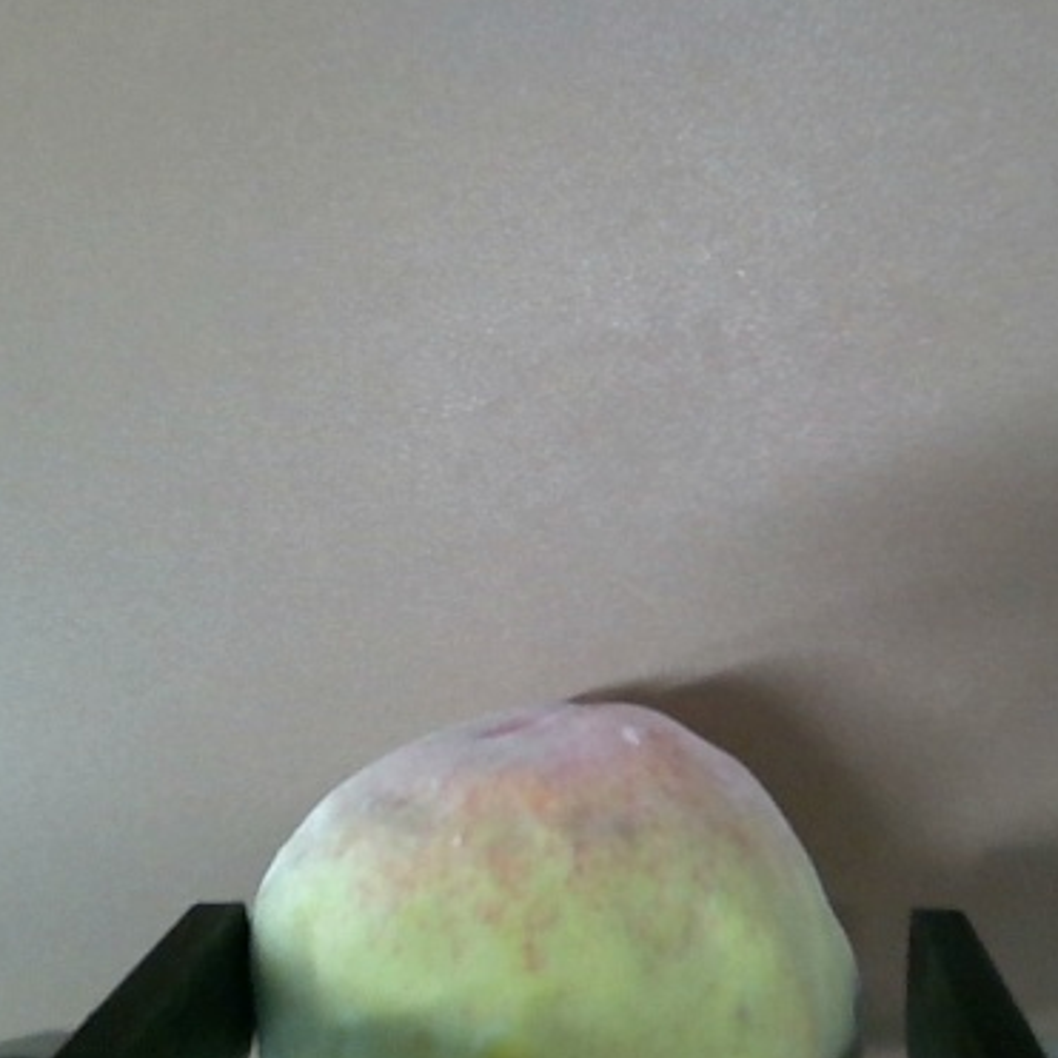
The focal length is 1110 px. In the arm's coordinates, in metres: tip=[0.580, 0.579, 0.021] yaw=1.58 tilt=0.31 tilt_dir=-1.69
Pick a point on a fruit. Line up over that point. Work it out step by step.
Fruit: pixel (560, 971)
Where the gripper would land: (593, 933)
Error right in the picture ~ 0.009 m, ignoring height (the point only appears left of the landing spot because of the viewpoint)
Error up in the picture ~ 0.011 m, ignoring height (the point only appears below the landing spot because of the viewpoint)
Picture right, in the arm's axes = (cos(yaw), sin(yaw)) = (cos(1.58), sin(1.58)) = (-0.009, 1.000)
Picture up, in the arm's axes = (-sin(yaw), cos(yaw)) = (-1.000, -0.009)
Move = error right * picture right + error up * picture up = 0.009 * (-0.009, 1.000) + 0.011 * (-1.000, -0.009) = (-0.011, 0.009) m
Target = tip + move = (0.580, 0.579) + (-0.011, 0.009) = (0.569, 0.588) m
Distance to move = sqrt((-0.011)**2 + 0.009**2) = 0.014 m
Lined up before the move (within 0.02 m)? 0.014 < 0.02, so yes
